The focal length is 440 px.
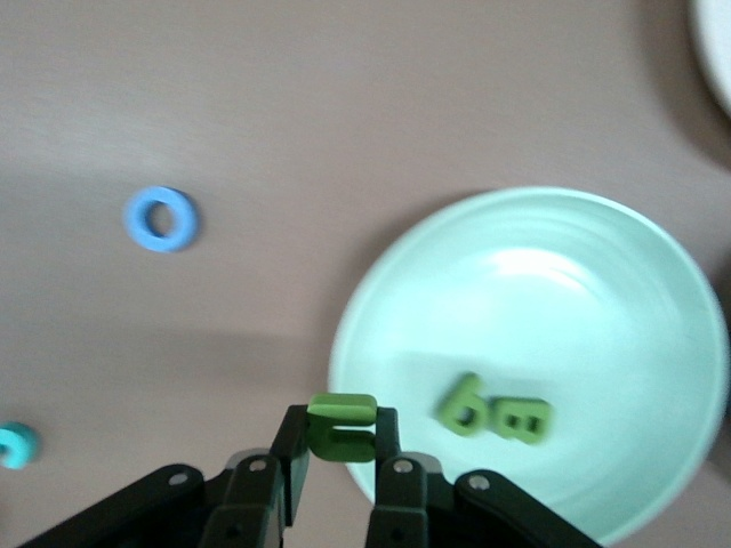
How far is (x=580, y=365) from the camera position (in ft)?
0.79

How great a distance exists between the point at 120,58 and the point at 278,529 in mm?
227

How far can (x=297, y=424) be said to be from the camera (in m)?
0.15

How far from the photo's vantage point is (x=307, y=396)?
0.25m

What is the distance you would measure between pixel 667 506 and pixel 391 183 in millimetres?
254

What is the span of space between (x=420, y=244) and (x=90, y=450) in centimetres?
21.8

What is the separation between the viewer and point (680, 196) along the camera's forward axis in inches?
9.28

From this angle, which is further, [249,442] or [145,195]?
[249,442]

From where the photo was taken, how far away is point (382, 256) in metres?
0.23

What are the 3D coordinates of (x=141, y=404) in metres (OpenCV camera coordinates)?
(-0.127, 0.070, 0.245)

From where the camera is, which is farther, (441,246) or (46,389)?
(46,389)

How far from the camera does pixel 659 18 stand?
0.728ft

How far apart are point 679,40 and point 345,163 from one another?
181 millimetres

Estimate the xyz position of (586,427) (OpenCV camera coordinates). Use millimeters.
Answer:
(122, 83, 246)

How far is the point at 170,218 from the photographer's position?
229 mm

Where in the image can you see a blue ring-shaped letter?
(161,219)

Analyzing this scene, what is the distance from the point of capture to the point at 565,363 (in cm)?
24.1
